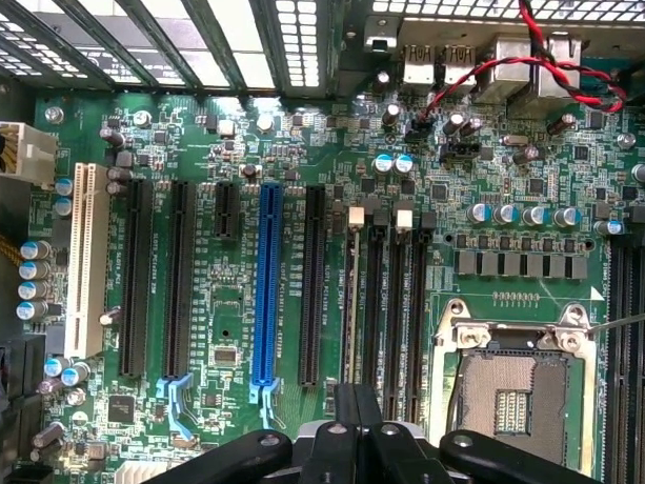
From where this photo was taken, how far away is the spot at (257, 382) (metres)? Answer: about 0.184 metres
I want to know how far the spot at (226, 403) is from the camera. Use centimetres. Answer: about 19.3 centimetres
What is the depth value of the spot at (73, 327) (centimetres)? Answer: about 17.9 centimetres
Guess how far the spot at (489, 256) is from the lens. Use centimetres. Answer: about 18.9 centimetres
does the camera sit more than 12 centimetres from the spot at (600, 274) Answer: yes
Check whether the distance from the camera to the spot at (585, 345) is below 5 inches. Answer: no
